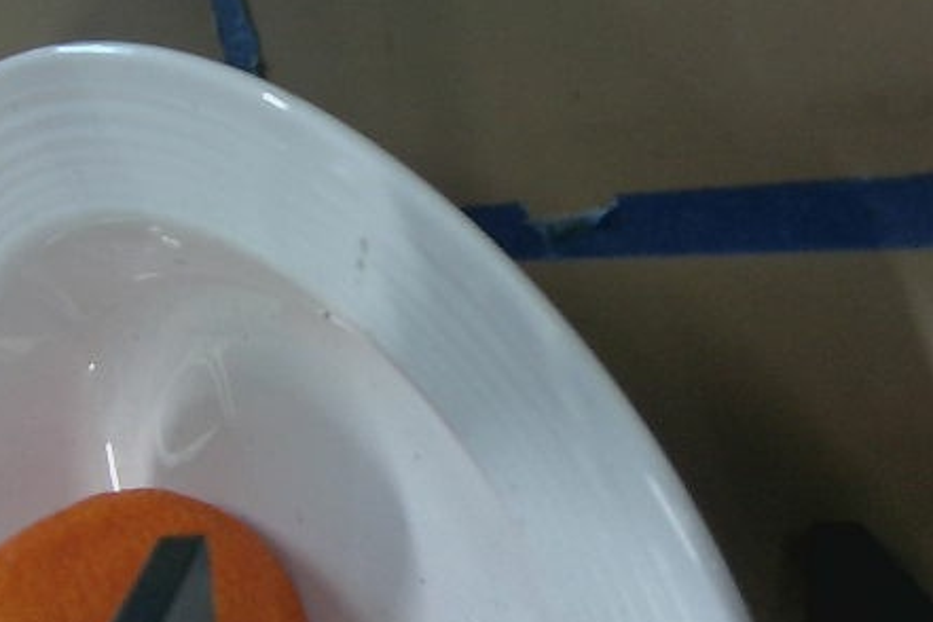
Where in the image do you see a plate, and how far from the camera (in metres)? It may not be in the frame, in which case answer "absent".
<388, 282>, 0.14 m
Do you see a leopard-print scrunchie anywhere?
No
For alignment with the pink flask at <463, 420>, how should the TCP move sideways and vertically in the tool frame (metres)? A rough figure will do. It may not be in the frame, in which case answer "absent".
absent
